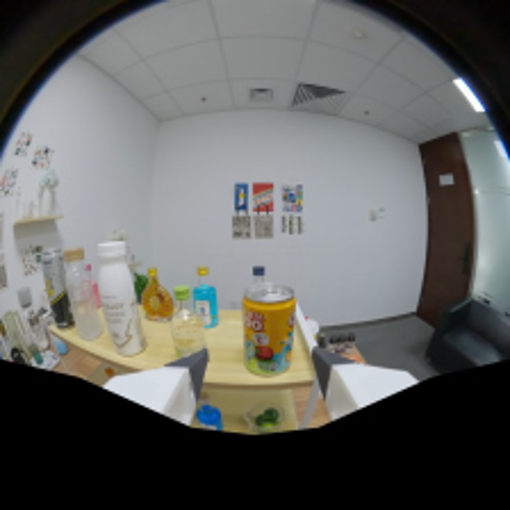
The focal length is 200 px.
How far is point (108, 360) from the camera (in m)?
0.180
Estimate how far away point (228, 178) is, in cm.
191.0
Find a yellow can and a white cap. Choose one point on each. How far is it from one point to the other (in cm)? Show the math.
Yellow can: pixel (267, 308), depth ~ 17.6 cm
White cap: pixel (114, 249), depth ~ 18.9 cm
Gap in the image plane ~ 18.2 cm
Depth gap = 18.9 - 17.6 = 1.3 cm
Total distance = sqrt(gap in the image plane**2 + depth gap**2) = sqrt(18.2**2 + 1.3**2) = 18.2 cm
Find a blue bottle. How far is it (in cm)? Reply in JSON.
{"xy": [203, 297], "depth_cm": 29.3}
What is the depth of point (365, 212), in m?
1.950
